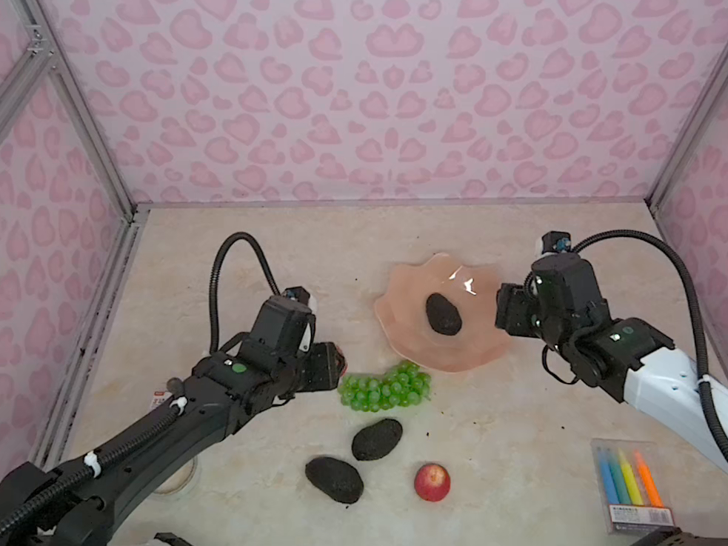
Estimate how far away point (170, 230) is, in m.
1.196
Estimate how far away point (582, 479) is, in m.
0.853
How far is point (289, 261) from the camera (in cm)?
113.6
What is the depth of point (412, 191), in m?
1.249
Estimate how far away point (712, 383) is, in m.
0.521
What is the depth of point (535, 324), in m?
0.719
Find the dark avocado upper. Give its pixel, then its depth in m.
(373, 441), 0.849 m
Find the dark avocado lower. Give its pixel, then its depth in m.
(339, 481), 0.807 m
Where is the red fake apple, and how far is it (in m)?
(432, 481), 0.812 m
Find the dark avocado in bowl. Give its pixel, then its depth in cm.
(441, 313), 99.9 cm
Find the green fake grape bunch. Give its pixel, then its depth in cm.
(404, 383), 91.1 cm
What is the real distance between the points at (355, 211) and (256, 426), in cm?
51.5
